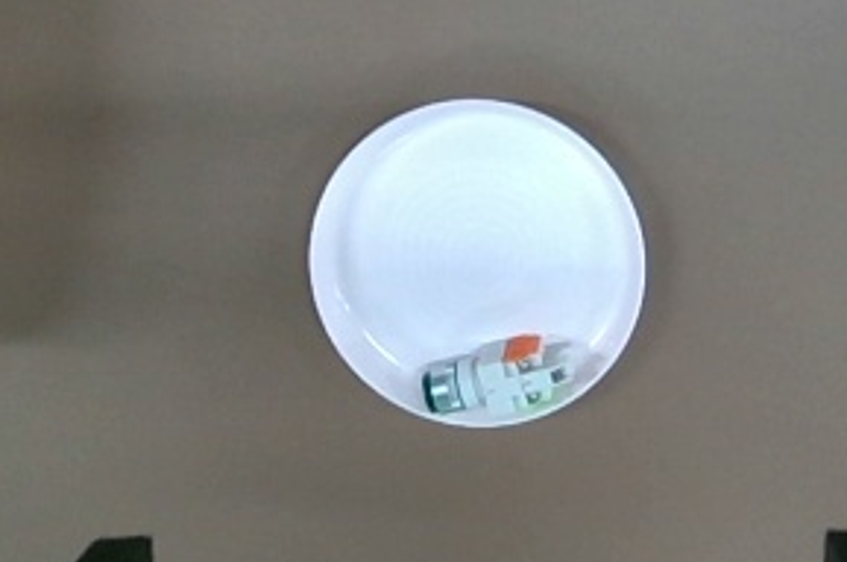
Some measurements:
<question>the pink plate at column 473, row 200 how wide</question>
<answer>18.6cm, roughly.</answer>
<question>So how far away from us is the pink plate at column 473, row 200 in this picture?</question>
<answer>Its depth is about 62.8cm.</answer>
